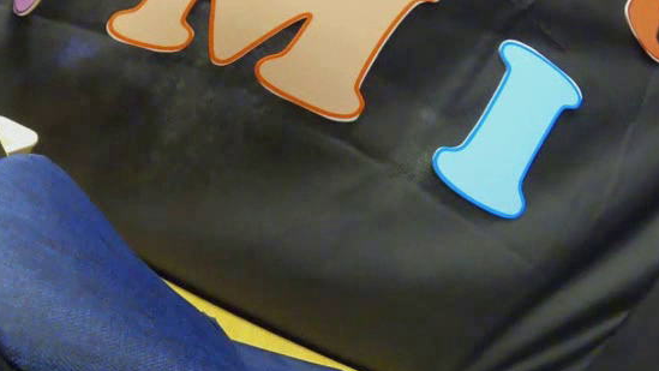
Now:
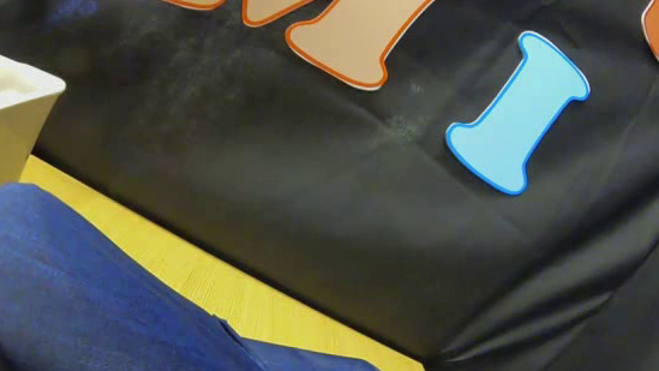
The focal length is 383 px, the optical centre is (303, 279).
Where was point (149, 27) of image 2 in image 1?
[123, 72]
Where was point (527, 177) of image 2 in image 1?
[525, 197]
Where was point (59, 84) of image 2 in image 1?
[33, 137]
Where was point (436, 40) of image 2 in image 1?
[412, 60]
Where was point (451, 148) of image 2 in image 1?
[440, 174]
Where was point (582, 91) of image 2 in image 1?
[574, 99]
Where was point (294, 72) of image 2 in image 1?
[269, 109]
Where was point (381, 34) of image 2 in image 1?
[352, 60]
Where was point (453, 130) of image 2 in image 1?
[439, 155]
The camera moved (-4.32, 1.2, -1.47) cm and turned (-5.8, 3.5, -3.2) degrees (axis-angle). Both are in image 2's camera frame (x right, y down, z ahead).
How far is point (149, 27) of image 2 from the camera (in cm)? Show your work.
Same point in image 1: (123, 72)
Lens distortion: too large to triangulate
Depth by eye ≈ 36.9 cm
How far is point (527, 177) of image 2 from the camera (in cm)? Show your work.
Same point in image 1: (525, 197)
Lens distortion: too large to triangulate
Depth by eye ≈ 50.8 cm
